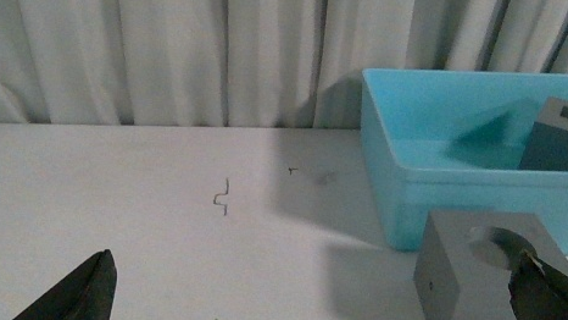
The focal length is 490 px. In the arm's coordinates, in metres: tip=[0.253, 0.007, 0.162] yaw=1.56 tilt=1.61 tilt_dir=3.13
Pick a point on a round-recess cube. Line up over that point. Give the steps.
Round-recess cube: pixel (485, 287)
Going straight down, the gripper lands: below the picture
Gap right in the picture ≈ 0.153 m
Gap up in the picture ≈ 0.171 m
Picture right, in the arm's axes = (cos(yaw), sin(yaw)) = (cos(1.56), sin(1.56)) = (0.011, 1.000)
Picture up, in the arm's axes = (-sin(yaw), cos(yaw)) = (-1.000, 0.011)
Move = gap right × picture right + gap up × picture up = 0.153 × (0.011, 1.000) + 0.171 × (-1.000, 0.011) = (-0.169, 0.155) m
New position = tip + move = (0.253, 0.007) + (-0.169, 0.155) = (0.084, 0.162) m
Distance to move = √((-0.169)² + 0.155²) = 0.229 m
Lined up before the move (within 0.02 m)? 0.229 ≥ 0.02, so no
